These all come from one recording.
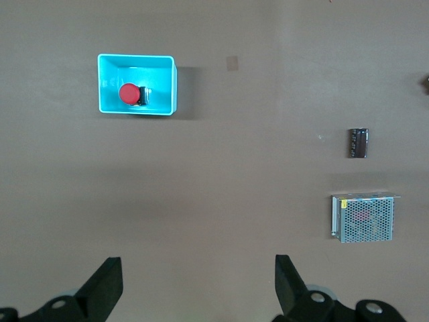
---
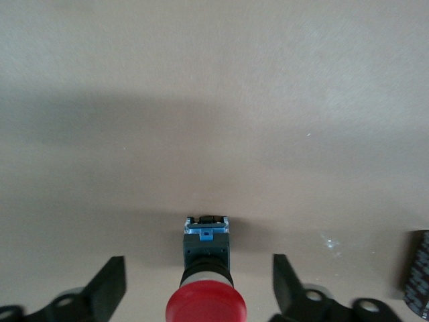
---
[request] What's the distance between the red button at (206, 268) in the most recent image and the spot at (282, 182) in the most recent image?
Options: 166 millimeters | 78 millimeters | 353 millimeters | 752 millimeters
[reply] 78 millimeters
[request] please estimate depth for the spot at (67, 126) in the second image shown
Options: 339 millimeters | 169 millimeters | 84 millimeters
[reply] 169 millimeters
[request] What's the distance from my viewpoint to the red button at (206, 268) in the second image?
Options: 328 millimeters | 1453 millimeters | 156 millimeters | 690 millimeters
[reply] 156 millimeters
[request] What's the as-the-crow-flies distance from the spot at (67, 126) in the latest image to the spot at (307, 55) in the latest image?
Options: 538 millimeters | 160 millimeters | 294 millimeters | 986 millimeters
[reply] 160 millimeters
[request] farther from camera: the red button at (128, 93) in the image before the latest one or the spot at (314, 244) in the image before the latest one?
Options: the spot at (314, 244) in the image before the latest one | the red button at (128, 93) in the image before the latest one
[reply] the spot at (314, 244) in the image before the latest one
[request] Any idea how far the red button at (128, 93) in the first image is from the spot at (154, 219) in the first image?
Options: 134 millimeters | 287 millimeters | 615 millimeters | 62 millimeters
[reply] 287 millimeters
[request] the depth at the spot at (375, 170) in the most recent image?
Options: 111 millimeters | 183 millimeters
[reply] 183 millimeters
